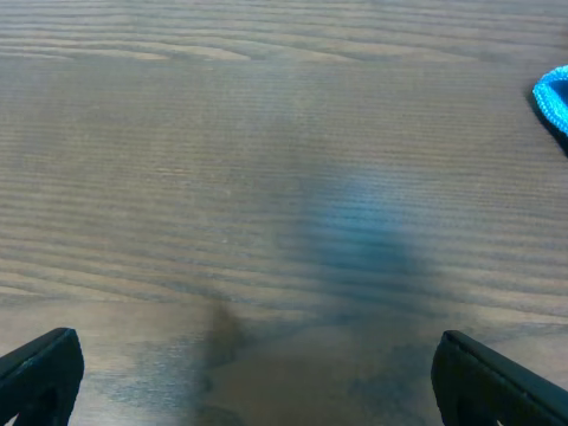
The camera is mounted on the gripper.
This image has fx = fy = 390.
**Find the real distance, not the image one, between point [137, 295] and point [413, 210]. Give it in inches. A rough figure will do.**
6

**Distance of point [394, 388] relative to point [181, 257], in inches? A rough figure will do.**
5

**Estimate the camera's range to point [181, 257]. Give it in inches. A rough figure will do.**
8

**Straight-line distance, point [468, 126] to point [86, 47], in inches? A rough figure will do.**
11

